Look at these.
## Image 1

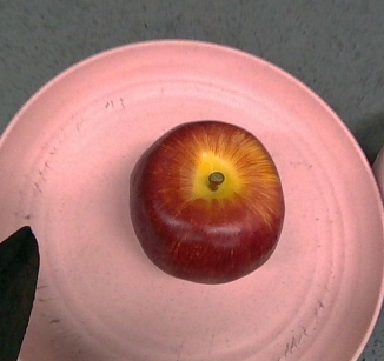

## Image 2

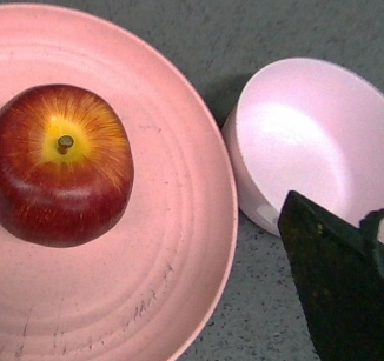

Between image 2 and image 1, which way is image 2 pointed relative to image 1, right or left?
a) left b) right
b)

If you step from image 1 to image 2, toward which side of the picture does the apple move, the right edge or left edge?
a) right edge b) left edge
b)

